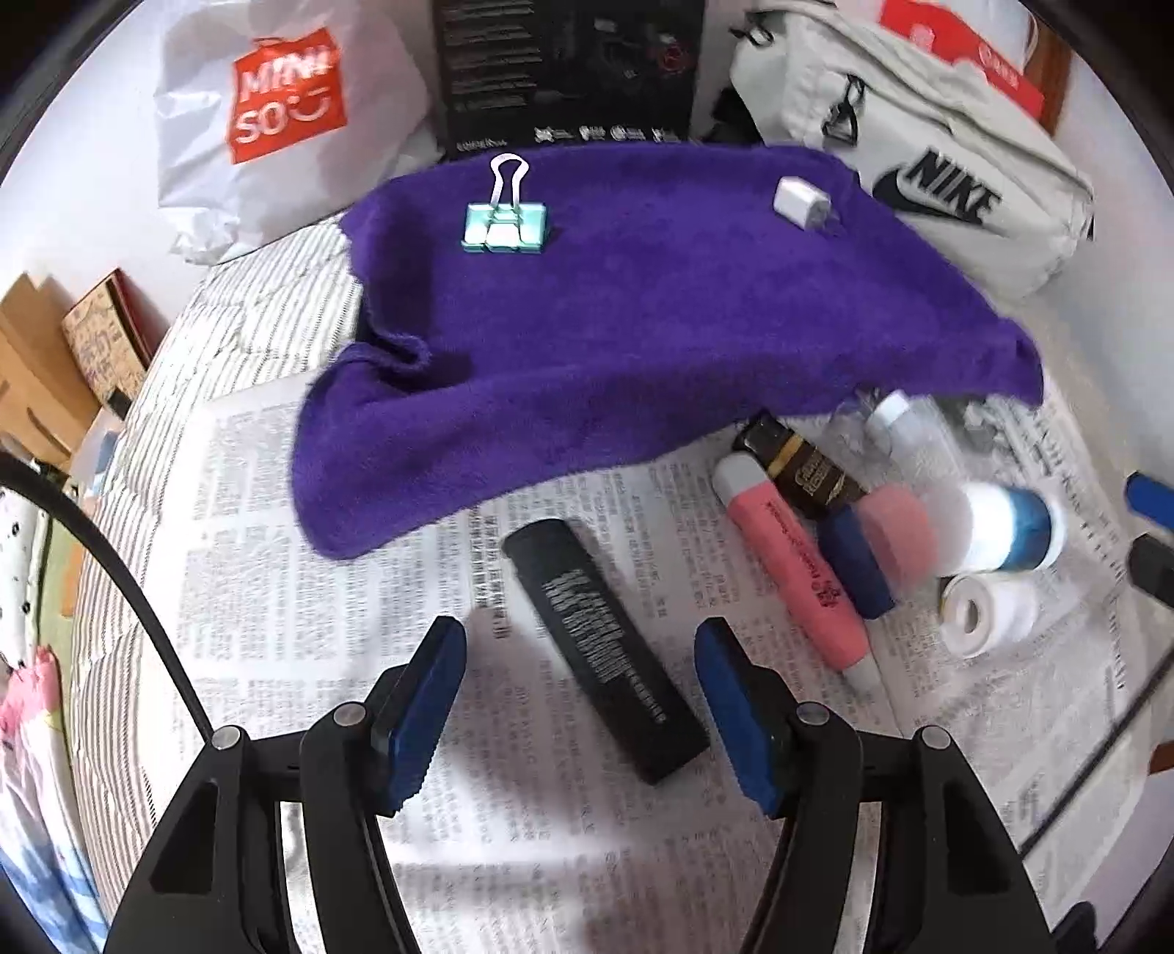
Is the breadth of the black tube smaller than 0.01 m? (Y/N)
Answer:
N
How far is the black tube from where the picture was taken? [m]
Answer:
0.116 m
